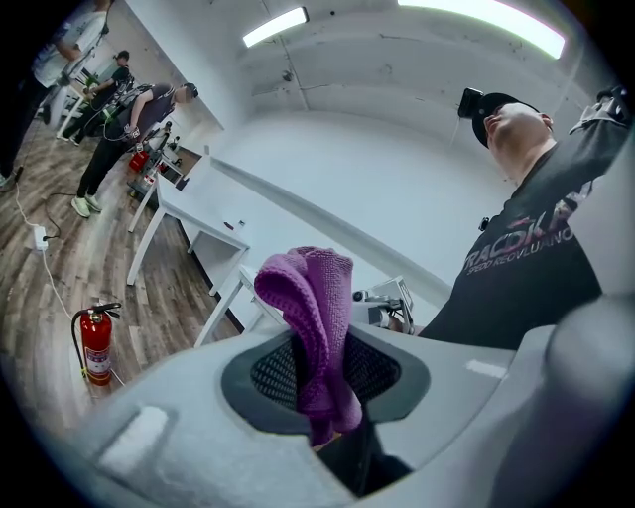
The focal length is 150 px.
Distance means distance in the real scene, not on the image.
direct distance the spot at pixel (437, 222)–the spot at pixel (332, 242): 2.9 ft
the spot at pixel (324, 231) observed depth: 4.3 ft
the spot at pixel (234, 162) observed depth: 6.4 ft
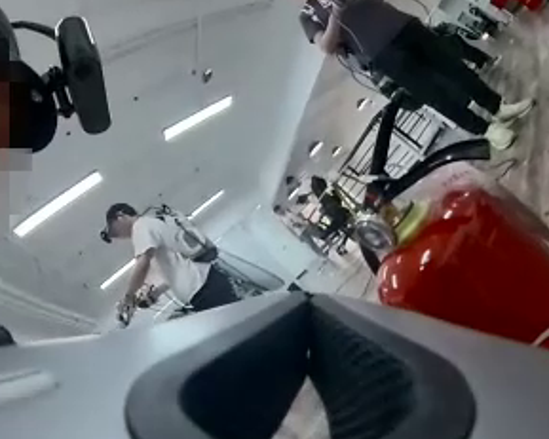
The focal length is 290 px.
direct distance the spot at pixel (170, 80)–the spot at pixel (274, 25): 6.1 ft
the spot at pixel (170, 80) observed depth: 12.4 ft
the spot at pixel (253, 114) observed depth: 18.1 ft
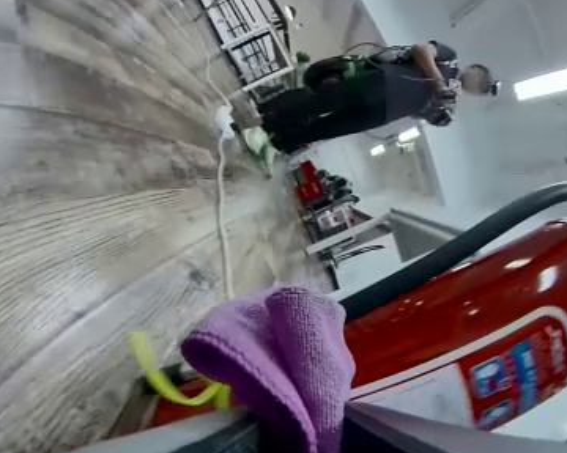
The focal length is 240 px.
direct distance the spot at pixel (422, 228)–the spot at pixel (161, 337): 4.0 ft
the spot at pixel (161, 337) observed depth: 0.6 ft
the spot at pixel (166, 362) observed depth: 0.6 ft
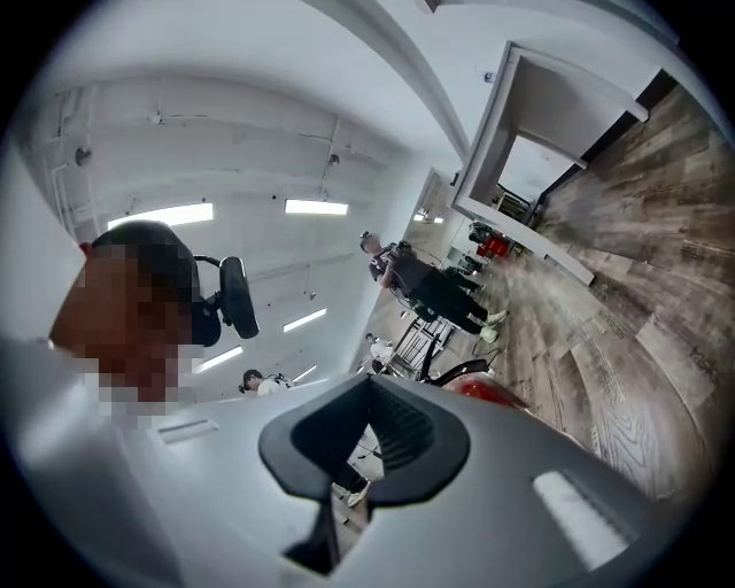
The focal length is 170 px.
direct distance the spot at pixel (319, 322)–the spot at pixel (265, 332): 5.8 ft
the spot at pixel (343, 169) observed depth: 8.9 ft
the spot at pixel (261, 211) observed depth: 7.4 ft
